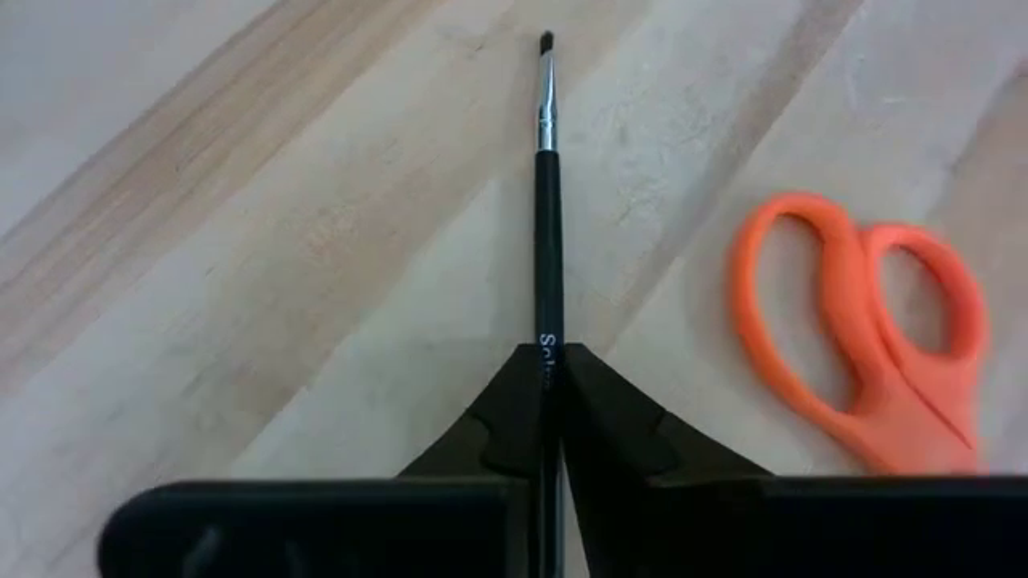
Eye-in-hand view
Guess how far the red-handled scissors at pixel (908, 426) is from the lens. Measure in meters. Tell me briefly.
The red-handled scissors at pixel (908, 426) is at a depth of 0.116 m.
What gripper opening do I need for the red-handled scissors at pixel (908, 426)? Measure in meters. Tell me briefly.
To grasp the red-handled scissors at pixel (908, 426), the gripper must open about 0.056 m.
